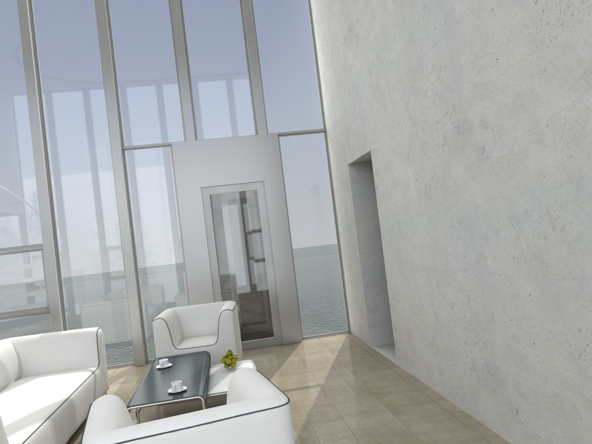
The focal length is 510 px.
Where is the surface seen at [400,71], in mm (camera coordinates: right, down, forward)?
(824, -1178, 4024)

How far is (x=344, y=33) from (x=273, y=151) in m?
1.79

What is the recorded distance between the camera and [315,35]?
681 cm

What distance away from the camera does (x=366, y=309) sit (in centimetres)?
587

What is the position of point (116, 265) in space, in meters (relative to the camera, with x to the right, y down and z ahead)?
(-2.24, 0.54, 6.39)

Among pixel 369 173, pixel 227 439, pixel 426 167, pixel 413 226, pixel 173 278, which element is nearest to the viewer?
pixel 227 439

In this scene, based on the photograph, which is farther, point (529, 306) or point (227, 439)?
point (529, 306)

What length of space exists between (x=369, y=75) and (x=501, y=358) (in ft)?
9.35

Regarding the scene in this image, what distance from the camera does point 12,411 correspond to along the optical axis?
354 cm

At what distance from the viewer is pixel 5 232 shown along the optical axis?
20.4 feet

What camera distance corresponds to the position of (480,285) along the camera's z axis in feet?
10.4

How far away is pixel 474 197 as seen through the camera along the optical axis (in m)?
3.10

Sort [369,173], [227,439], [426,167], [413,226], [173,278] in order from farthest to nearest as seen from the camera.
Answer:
[173,278] > [369,173] > [413,226] > [426,167] > [227,439]

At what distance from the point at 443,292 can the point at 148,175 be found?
419cm

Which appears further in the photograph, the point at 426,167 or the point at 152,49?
the point at 152,49

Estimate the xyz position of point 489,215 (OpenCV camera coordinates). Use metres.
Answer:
(1.12, -0.04, 2.95)

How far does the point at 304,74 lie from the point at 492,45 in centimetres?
434

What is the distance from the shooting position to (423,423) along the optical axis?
346 centimetres

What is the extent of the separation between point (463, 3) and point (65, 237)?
5.29m

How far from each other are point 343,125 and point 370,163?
0.54 m

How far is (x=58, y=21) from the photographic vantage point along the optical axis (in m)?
6.41

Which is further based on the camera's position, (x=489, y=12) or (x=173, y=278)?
(x=173, y=278)

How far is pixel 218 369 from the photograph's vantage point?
4.50 meters
